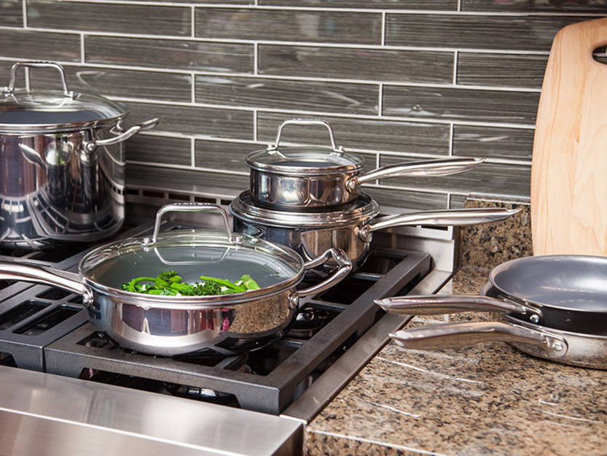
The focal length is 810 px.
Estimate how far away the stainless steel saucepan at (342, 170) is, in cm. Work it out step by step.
Opposite edges: (246, 161), (484, 161)
Real size ≈ 36.3 cm
Apparent size = 484 - 246 = 238 px
Depth = focal length × real size / apparent size = 810 × 36.3 / 238 = 123.5 cm
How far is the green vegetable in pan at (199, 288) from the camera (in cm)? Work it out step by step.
Opposite edges: (121, 285), (259, 285)
Real size ≈ 17.3 cm
Apparent size = 259 - 121 = 138 px
Depth = focal length × real size / apparent size = 810 × 17.3 / 138 = 101.5 cm
